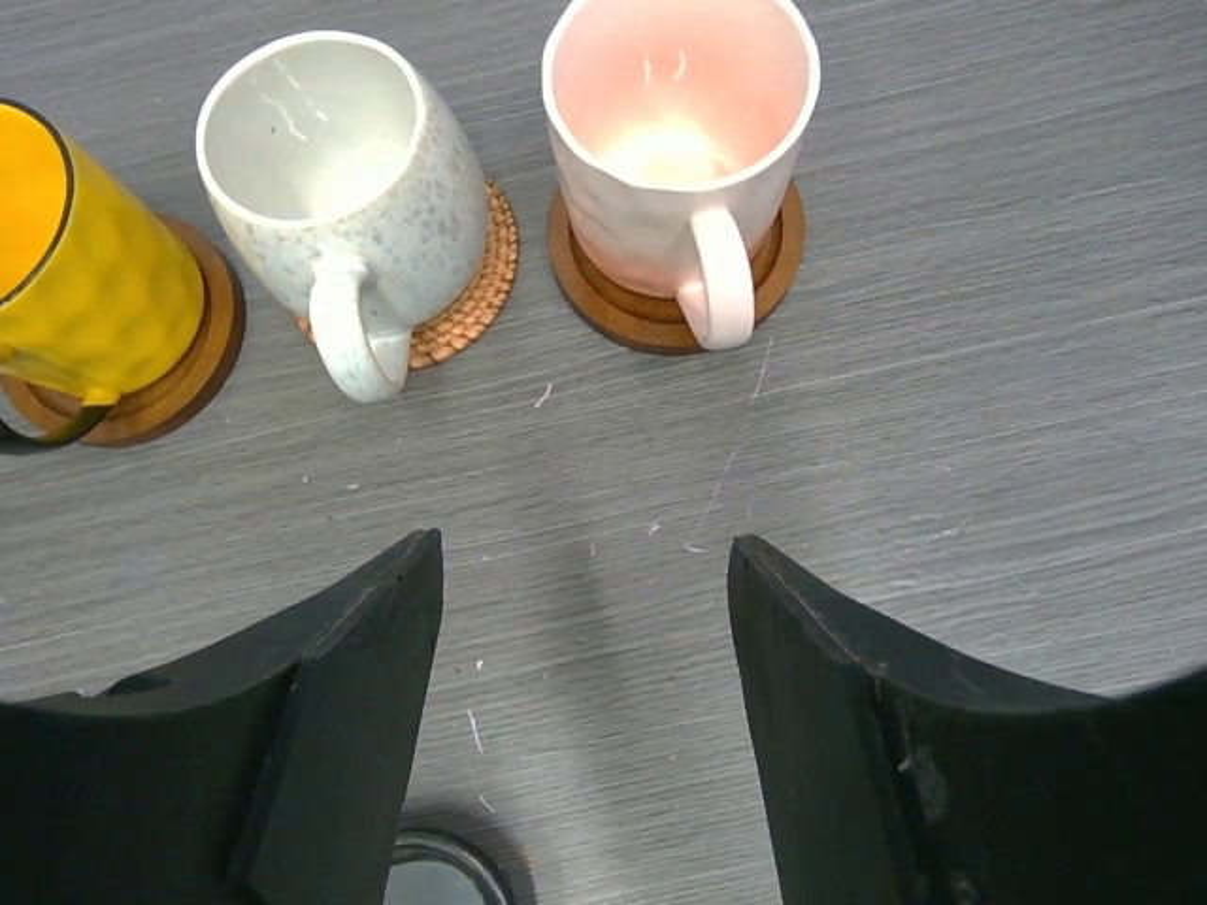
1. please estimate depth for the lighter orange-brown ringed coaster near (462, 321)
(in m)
Roughly 0.317 m.
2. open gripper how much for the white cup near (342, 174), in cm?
Roughly 8.7 cm.
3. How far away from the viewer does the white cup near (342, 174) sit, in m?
Roughly 0.291 m.
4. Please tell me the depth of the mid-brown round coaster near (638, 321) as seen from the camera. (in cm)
Roughly 30.4 cm.
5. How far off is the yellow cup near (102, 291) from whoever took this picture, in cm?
Roughly 26.0 cm.
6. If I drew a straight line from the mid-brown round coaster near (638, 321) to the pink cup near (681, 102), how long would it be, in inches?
Roughly 3.3 in.
